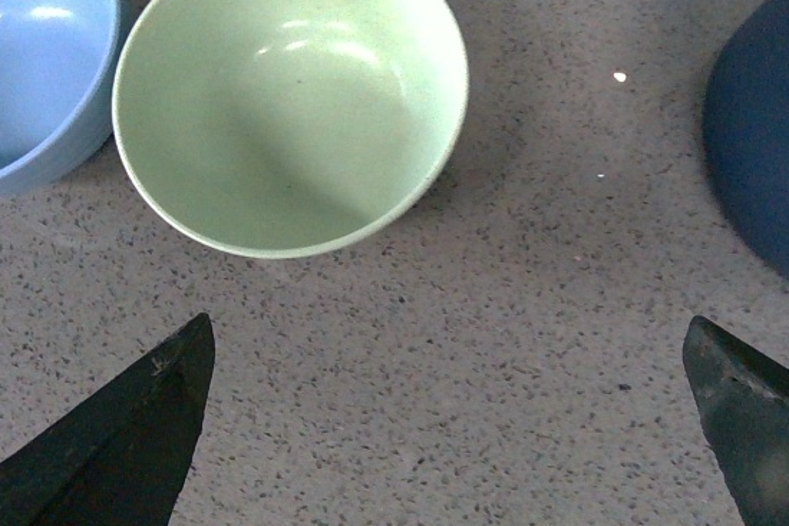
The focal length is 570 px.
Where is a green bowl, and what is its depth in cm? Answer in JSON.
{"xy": [290, 92], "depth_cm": 27.0}
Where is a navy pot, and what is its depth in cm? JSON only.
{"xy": [778, 108], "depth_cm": 19.2}
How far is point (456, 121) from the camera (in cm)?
20.1
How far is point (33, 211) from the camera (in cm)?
26.7
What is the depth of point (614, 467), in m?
0.223
